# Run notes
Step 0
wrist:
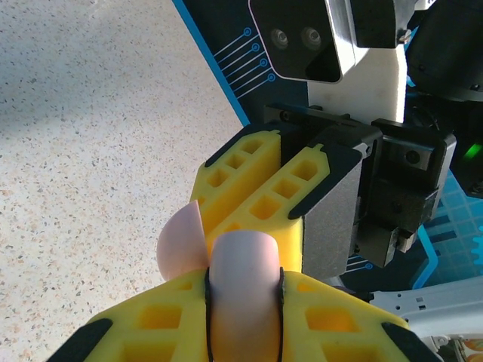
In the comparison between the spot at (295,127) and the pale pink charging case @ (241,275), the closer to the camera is the pale pink charging case @ (241,275).
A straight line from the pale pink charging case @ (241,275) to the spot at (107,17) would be 462mm long.
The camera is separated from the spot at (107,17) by 410mm.
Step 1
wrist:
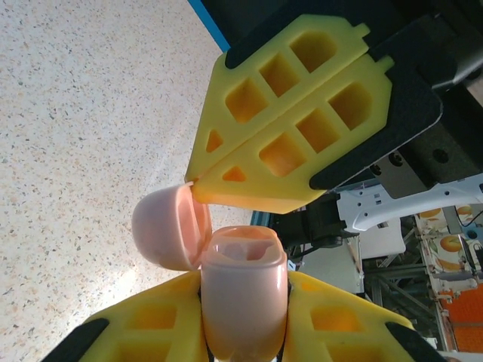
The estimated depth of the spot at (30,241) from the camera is 239mm.
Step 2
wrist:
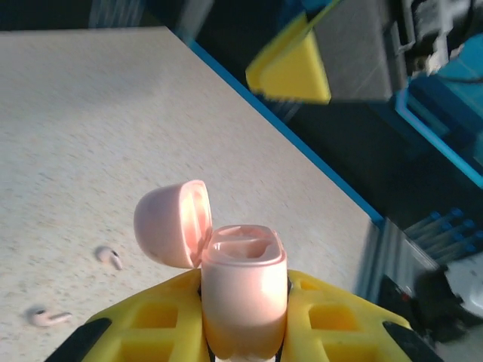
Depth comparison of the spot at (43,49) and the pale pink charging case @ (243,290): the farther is the spot at (43,49).
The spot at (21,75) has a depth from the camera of 423mm.
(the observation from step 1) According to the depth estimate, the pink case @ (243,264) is 67mm from the camera.
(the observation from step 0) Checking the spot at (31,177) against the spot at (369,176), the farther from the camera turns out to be the spot at (31,177).
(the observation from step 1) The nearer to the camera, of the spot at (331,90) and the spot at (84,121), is the spot at (331,90).
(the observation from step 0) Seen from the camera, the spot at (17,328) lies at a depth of 206mm.
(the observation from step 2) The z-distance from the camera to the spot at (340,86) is 152mm.
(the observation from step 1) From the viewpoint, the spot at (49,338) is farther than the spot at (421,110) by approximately 156mm.
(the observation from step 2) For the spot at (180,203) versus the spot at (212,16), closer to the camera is the spot at (180,203).
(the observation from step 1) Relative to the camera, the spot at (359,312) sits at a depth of 69mm.
